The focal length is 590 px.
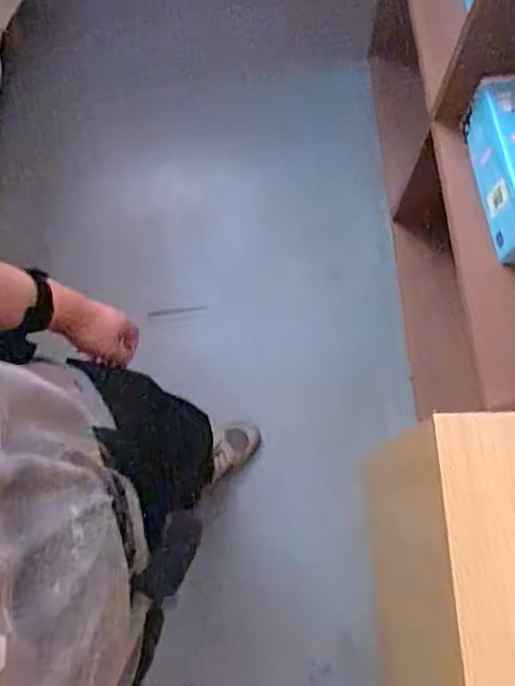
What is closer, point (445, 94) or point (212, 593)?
point (445, 94)

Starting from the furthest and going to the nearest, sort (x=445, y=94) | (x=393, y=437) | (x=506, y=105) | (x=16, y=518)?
(x=393, y=437)
(x=445, y=94)
(x=506, y=105)
(x=16, y=518)

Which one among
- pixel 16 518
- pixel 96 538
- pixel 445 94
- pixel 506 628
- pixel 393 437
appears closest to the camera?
pixel 16 518

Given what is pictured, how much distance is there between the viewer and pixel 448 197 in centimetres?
116.5

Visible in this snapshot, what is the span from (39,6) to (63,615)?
1814mm

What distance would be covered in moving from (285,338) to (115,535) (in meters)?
1.334

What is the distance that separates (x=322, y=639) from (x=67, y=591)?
48.46 inches

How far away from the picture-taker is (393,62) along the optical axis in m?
1.364

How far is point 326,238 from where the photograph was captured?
172.2 centimetres

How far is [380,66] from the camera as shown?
4.538ft

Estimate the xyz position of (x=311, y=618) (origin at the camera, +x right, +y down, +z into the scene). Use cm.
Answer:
(13.0, 59.3, 150.1)

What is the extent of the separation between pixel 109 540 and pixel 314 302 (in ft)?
4.473

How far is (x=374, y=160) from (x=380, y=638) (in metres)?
1.147

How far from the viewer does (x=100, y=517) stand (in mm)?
427

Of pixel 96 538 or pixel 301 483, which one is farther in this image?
pixel 301 483

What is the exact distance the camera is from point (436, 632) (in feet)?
4.606

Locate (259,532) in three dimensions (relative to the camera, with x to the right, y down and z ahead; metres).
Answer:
(0.014, 0.439, 1.605)

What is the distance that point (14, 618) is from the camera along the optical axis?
33.1 cm

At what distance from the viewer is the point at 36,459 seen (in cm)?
38.0

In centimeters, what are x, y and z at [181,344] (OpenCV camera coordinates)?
(-22.8, -1.8, 189.5)

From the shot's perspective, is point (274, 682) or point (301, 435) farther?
point (301, 435)

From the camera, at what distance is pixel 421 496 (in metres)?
1.533

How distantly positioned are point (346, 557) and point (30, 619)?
4.308 feet
